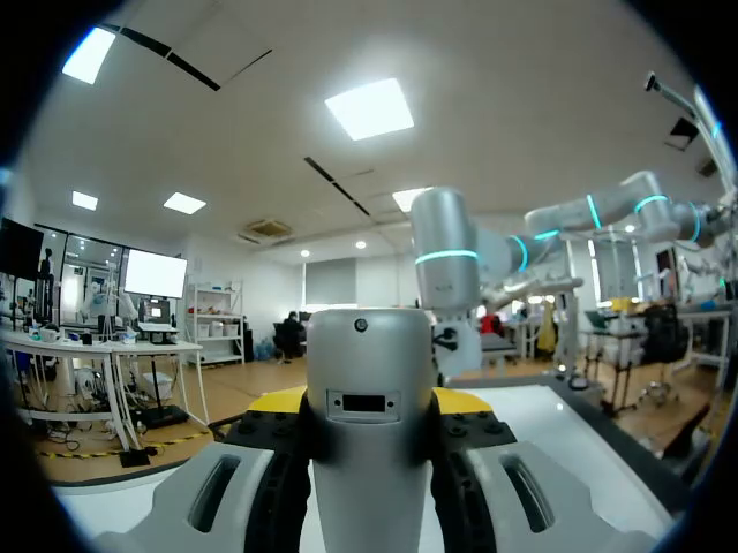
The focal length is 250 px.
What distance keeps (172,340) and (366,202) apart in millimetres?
2995

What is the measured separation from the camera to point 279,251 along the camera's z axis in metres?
5.06

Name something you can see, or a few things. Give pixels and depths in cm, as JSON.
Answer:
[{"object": "probe", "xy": [369, 404], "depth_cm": 7.5}]

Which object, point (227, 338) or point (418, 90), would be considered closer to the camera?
point (418, 90)

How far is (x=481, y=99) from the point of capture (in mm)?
1462

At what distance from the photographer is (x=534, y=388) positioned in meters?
0.53

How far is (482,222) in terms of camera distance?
151.18 inches

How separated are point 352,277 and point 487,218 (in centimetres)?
308.7

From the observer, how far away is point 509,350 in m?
1.40

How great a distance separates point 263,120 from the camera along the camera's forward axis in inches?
64.94

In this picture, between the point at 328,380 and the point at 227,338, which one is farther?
the point at 227,338

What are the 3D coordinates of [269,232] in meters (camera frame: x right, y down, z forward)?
(-1.995, -0.995, 4.260)

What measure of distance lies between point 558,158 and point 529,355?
353.9 centimetres

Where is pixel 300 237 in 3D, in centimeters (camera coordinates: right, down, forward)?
(-148.8, -93.8, 469.4)

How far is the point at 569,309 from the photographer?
5.622 feet

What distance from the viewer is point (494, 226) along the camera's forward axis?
155.21 inches

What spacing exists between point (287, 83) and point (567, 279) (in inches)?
107.28

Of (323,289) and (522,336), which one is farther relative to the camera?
(323,289)
